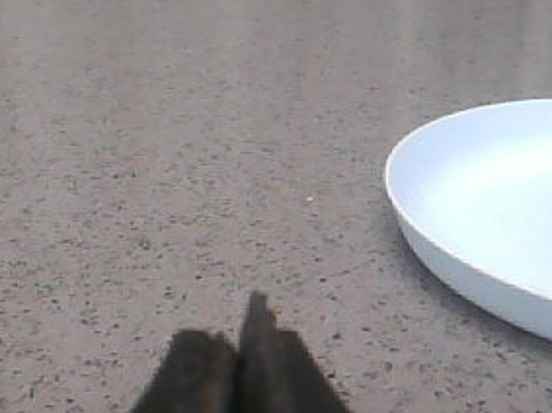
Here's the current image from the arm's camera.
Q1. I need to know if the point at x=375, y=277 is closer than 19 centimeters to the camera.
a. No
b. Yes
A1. a. No

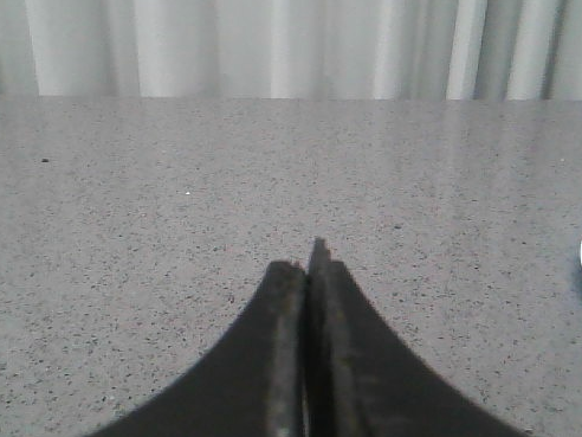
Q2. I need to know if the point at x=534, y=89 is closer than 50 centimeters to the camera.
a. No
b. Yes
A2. a. No

